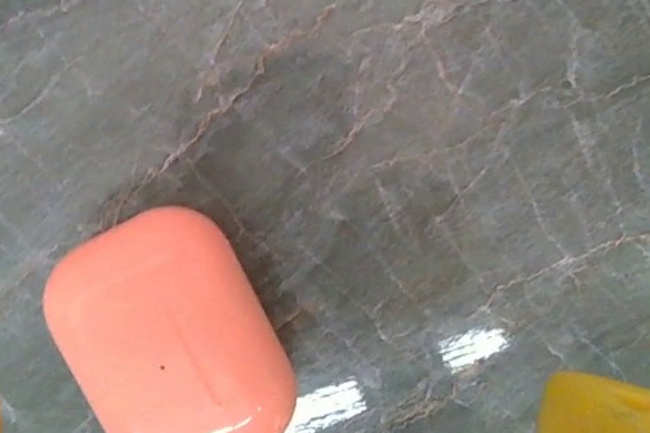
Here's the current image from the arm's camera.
quick check: the coral-pink pebble-shaped case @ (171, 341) left or right of the tool tip
left
At what distance from the camera does the coral-pink pebble-shaped case appear?
0.128 m
